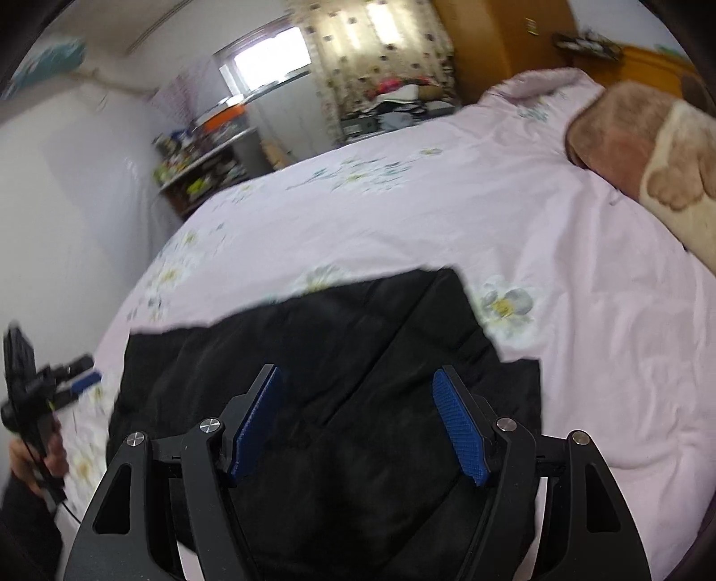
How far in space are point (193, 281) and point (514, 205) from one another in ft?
2.388

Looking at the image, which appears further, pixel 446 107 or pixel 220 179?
pixel 220 179

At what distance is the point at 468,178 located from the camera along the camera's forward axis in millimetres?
505

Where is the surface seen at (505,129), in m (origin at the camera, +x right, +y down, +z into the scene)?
(0.450, -0.520, 0.625)

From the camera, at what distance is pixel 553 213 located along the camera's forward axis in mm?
349

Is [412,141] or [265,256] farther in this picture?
[412,141]

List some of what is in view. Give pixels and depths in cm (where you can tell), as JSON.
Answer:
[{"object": "bed", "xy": [582, 313], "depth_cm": 23.7}, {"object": "brown blanket", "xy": [627, 143]}]

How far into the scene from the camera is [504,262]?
1.097ft

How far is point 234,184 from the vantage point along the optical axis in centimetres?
151.7

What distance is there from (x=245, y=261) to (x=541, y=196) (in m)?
0.623

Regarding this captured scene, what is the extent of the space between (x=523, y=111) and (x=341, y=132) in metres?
1.141

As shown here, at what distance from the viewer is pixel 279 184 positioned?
35.19 inches

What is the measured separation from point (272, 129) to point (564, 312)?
2033 mm

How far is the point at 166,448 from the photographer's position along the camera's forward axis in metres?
0.061

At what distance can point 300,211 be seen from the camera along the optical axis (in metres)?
0.661

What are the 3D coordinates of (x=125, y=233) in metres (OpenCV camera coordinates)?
(-1.376, -0.399, 1.177)

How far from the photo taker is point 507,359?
25.2 cm

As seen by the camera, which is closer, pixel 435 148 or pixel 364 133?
pixel 435 148
